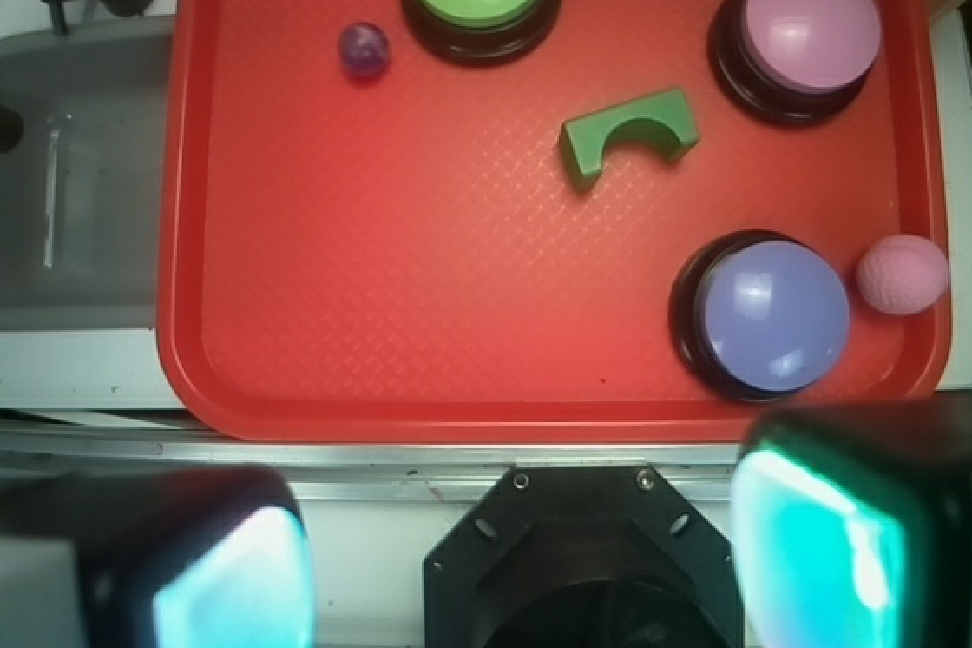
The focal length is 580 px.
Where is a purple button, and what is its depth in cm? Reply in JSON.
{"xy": [776, 315], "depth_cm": 26.5}
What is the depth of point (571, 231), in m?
0.306
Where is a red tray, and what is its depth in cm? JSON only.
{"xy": [436, 341], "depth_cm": 30.2}
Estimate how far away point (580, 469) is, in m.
0.278
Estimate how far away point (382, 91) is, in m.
0.310
